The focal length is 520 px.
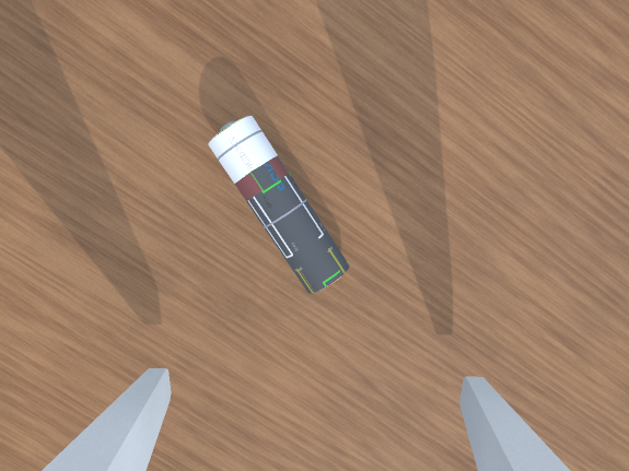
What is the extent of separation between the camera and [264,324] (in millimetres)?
158

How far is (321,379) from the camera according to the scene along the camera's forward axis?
0.528 ft

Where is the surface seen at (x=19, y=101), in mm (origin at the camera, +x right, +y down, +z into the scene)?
(-83, -38, 149)

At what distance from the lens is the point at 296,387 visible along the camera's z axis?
0.162 m

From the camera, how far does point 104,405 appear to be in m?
0.164

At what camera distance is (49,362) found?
162 mm

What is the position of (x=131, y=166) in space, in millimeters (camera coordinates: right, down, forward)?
(-53, -20, 152)

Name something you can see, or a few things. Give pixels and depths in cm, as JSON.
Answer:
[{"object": "battery", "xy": [278, 203], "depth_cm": 13.8}]

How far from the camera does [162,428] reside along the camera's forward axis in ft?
0.541

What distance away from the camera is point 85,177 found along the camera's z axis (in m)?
0.152

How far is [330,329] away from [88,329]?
0.075 meters

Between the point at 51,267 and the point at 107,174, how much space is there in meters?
0.034

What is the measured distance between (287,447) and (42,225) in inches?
4.00

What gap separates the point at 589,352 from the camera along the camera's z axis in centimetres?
15.8
